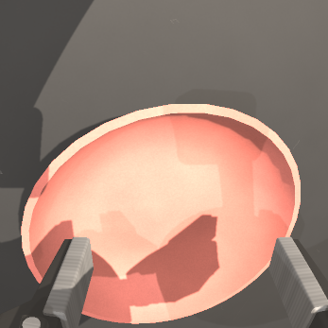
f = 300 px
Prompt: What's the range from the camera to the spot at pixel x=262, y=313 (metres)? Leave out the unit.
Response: 0.235

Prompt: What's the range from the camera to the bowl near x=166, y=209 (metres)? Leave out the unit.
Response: 0.143

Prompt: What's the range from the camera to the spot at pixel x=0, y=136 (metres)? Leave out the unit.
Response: 0.110

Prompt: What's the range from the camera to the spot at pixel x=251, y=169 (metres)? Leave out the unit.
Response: 0.132

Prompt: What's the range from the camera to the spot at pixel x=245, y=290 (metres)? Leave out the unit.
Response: 0.206

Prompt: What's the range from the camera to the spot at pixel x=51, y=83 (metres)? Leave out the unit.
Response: 0.106

